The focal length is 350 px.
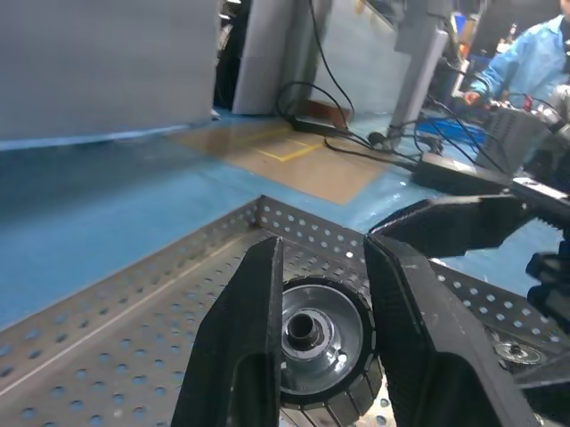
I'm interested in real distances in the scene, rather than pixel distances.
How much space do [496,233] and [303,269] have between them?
199 millimetres

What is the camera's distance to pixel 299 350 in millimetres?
83

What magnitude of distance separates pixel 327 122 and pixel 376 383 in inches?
34.55

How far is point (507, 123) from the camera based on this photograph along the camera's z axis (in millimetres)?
880

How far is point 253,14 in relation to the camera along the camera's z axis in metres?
0.771

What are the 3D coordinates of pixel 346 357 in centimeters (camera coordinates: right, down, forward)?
(1.4, 3.4, 8.2)

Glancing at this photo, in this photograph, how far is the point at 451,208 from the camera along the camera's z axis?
153 millimetres

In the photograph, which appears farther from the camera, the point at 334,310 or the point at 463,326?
the point at 334,310

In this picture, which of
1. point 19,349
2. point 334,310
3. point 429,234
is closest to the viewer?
point 334,310

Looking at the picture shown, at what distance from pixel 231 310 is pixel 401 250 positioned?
1.71 inches

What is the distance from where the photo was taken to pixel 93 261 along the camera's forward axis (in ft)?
0.927

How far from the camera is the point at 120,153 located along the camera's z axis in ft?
1.692

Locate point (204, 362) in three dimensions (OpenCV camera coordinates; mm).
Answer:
(-15, 26, 61)

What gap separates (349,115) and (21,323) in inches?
35.16

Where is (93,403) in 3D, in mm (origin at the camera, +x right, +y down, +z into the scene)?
(-103, 100, 181)

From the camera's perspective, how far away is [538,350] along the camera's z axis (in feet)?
0.971

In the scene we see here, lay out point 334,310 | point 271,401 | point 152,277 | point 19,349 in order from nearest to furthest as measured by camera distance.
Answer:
1. point 271,401
2. point 334,310
3. point 19,349
4. point 152,277

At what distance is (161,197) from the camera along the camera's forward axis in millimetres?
409

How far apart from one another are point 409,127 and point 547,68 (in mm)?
1192

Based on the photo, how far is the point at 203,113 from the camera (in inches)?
29.37

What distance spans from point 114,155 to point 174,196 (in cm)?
15.6

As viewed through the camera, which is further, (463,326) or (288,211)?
(288,211)

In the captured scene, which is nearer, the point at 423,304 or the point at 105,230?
the point at 423,304
